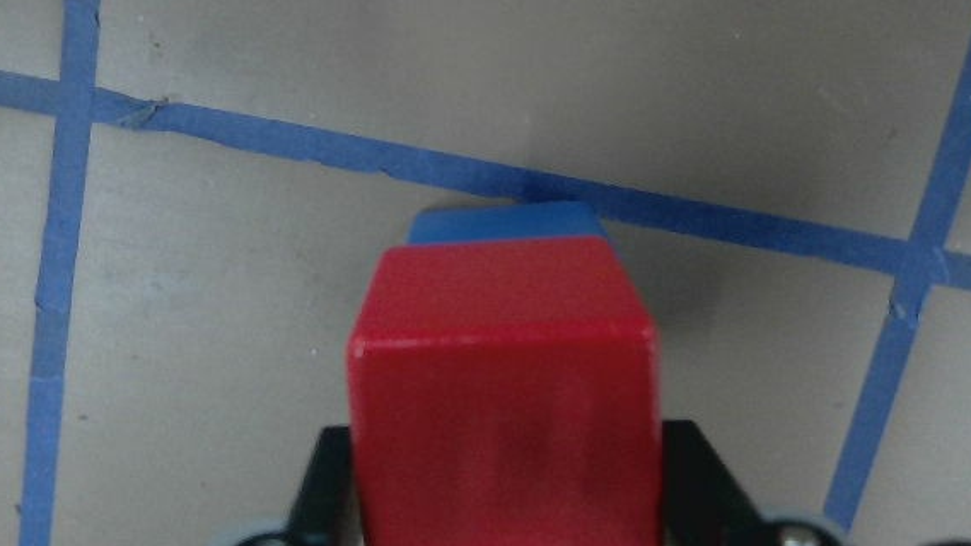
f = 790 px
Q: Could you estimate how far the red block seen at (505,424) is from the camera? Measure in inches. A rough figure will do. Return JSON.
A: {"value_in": 5}
